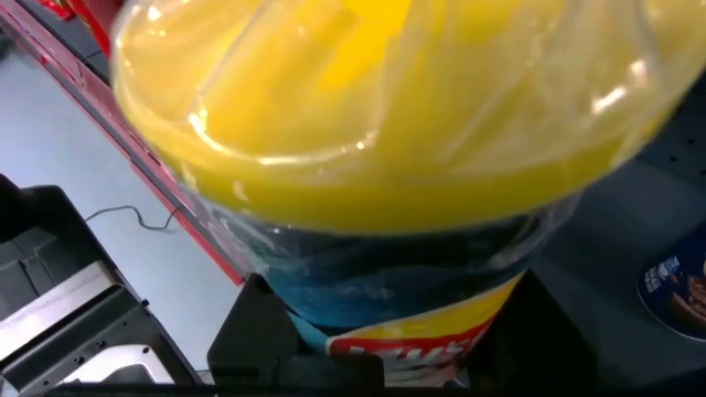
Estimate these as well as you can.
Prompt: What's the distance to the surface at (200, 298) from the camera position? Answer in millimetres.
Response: 1232 mm

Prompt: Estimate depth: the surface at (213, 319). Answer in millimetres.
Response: 1190 mm

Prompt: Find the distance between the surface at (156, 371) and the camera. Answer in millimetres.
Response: 411 mm

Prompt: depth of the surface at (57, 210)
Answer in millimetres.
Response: 537 mm

